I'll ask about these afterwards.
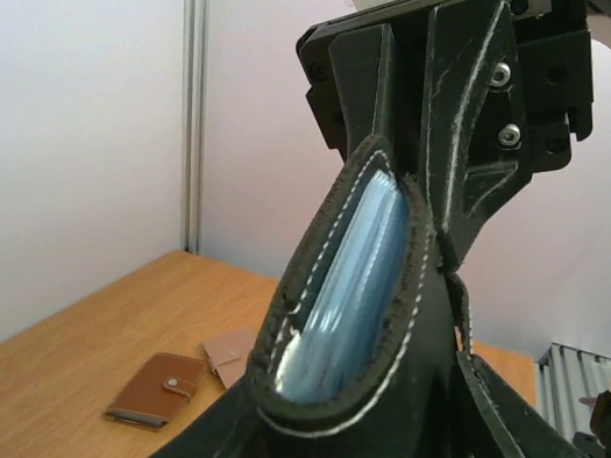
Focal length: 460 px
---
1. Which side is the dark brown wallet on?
left
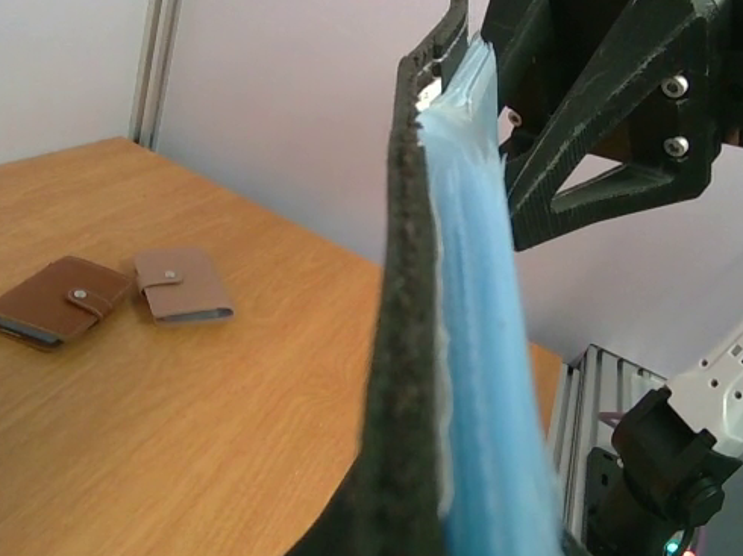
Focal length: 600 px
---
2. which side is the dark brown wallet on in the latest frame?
left
